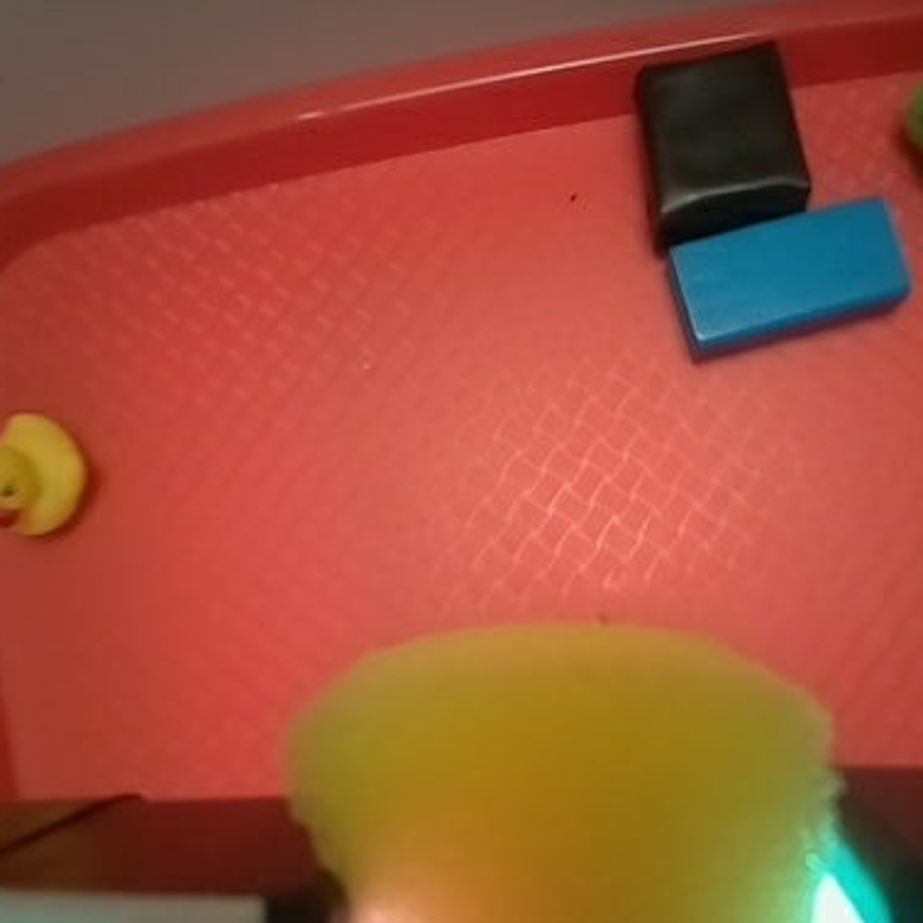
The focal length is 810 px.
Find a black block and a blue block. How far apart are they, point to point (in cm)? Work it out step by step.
Black block: pixel (721, 140), depth ≈ 21.1 cm
Blue block: pixel (782, 277), depth ≈ 21.7 cm
Gap across the image ≈ 3.9 cm
Depth gap = 21.7 - 21.1 = 0.6 cm
Straight-line distance = √(gap across the image² + depth gap²) = √(3.9² + 0.6²) = 3.9 cm
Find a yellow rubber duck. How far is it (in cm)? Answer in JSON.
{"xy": [20, 482], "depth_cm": 21.7}
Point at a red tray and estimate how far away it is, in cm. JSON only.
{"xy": [347, 330], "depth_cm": 23.6}
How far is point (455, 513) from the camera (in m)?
0.23
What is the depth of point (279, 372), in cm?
23.7
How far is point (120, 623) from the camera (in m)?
0.24
